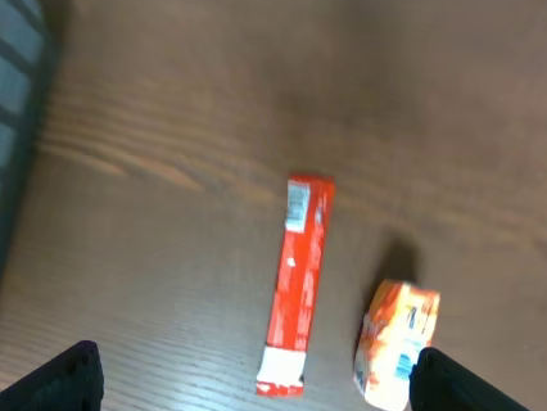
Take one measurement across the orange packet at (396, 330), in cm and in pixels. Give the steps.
Physical size ~ 7.5 cm
Endpoints: (372, 404), (412, 285)
Size in the image = sqrt((412 - 372)**2 + (404 - 285)**2) = 126 px
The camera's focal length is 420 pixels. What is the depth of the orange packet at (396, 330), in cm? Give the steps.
Distance from the camera = focal length * physical size / size in the image = 420 * 7.5 / 126 = 25.0 cm
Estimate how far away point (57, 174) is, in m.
0.318
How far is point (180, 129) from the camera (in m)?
0.315
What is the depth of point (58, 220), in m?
0.315
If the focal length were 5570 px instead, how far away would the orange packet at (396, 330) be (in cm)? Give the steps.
Distance from the camera = focal length * physical size / size in the image = 5570 * 7.5 / 126 = 331.5 cm
